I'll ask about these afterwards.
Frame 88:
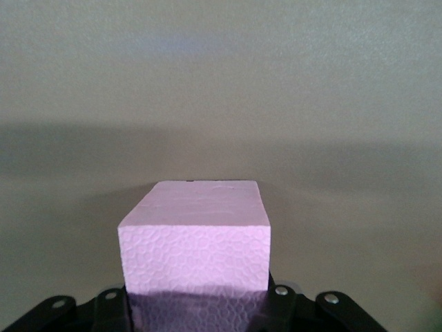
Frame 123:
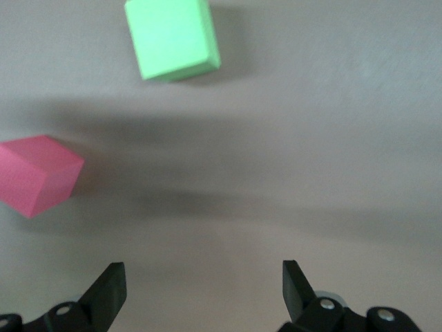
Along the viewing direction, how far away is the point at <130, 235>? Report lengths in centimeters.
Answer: Approximately 33.4 cm
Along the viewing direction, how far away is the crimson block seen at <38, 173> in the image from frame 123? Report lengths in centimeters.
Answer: Approximately 25.5 cm
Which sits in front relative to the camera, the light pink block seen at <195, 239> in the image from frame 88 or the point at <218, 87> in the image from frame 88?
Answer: The light pink block seen at <195, 239> in the image from frame 88
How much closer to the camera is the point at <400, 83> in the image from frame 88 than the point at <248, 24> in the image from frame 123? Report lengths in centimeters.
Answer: 9.8 cm
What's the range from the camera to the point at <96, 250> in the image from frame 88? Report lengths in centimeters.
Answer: Approximately 17.4 cm
